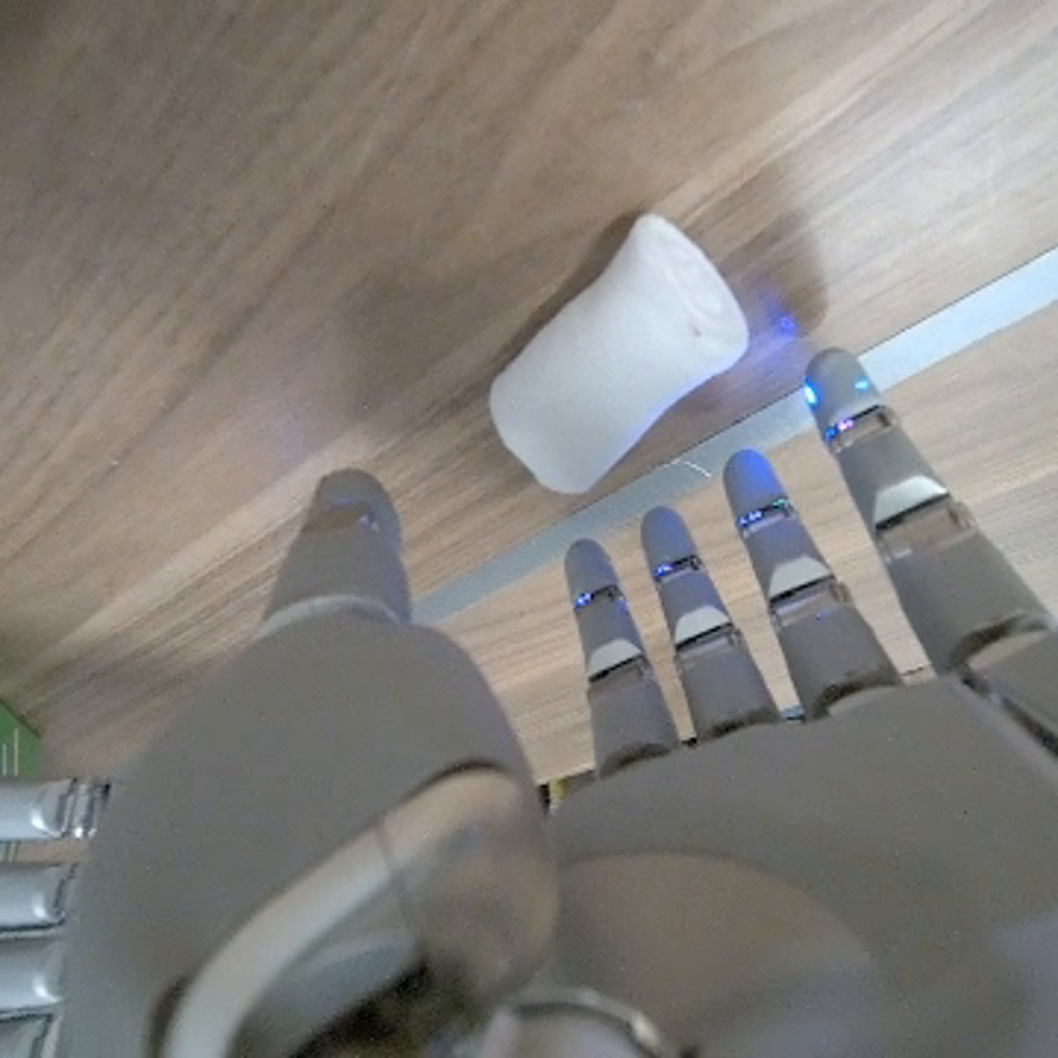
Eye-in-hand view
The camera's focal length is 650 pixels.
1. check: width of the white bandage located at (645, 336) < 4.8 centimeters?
yes
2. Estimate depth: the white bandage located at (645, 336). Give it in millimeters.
131 millimeters
